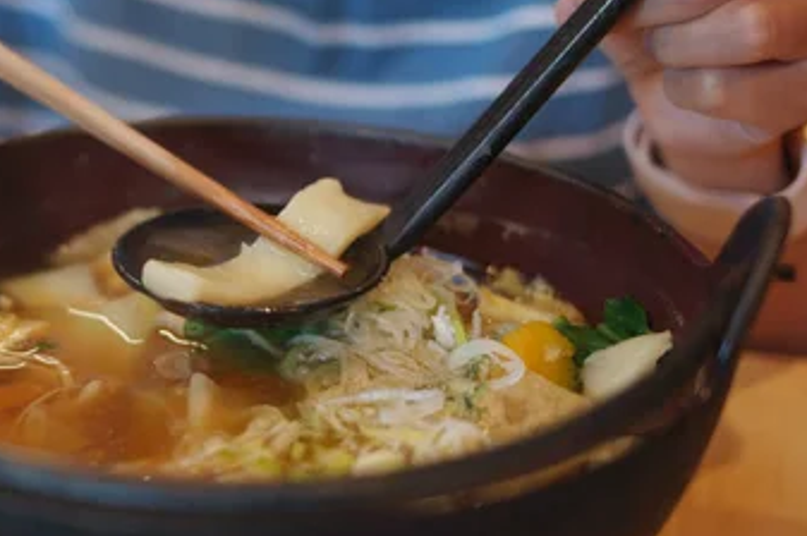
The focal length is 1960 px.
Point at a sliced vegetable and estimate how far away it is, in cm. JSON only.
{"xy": [269, 257], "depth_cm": 46.4}
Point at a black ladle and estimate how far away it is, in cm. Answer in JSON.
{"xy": [420, 202], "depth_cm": 45.9}
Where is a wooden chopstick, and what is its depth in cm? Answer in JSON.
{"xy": [130, 139], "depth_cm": 46.6}
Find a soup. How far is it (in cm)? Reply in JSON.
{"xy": [247, 384], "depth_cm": 45.4}
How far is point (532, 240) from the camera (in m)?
0.495
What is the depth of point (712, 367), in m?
0.378
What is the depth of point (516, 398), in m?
0.422
